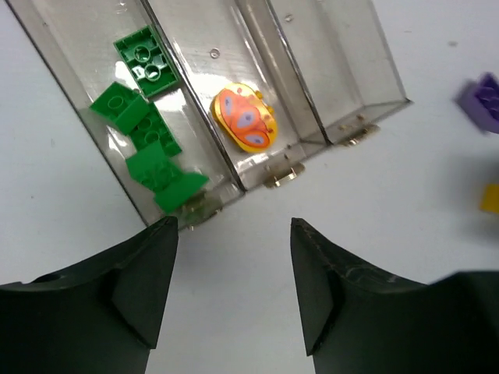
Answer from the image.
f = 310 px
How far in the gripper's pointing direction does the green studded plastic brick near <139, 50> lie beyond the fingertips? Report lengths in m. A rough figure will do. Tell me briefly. That'd be 0.16 metres.
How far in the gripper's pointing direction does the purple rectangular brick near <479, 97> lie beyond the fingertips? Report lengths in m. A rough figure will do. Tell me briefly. That'd be 0.20 metres.
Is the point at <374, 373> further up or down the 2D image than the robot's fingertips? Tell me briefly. In the 2D image, the point at <374, 373> appears further down.
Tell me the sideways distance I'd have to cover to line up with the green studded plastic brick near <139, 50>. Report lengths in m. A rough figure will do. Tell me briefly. Roughly 0.08 metres left.
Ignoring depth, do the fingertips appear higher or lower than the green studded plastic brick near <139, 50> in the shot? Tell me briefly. The fingertips are lower in the shot.
